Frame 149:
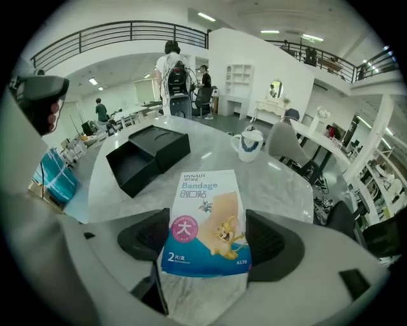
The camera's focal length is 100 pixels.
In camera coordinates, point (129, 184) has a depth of twenty-one centimetres.
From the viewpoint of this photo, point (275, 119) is two hundred sixty-three centimetres away.
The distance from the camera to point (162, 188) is twenty-six centimetres.
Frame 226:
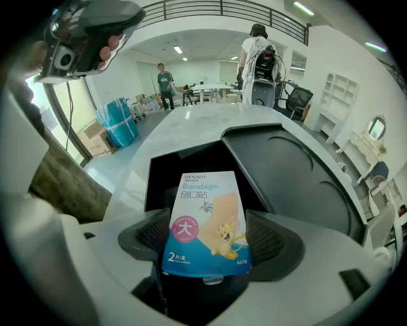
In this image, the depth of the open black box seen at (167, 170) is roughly seventeen centimetres.
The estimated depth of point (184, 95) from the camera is one hundred seventy-eight centimetres.
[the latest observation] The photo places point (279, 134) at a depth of fifteen centimetres.
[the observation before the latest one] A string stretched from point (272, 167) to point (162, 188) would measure thirty-nine centimetres.
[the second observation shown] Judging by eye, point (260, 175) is ten centimetres from the camera.
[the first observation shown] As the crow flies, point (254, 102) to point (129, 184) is three hundred ninety-five centimetres.
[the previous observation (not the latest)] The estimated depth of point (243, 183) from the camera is twenty-seven centimetres.
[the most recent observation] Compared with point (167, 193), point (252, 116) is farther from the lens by twenty-three centimetres.
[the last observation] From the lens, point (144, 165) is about twenty-two centimetres away.
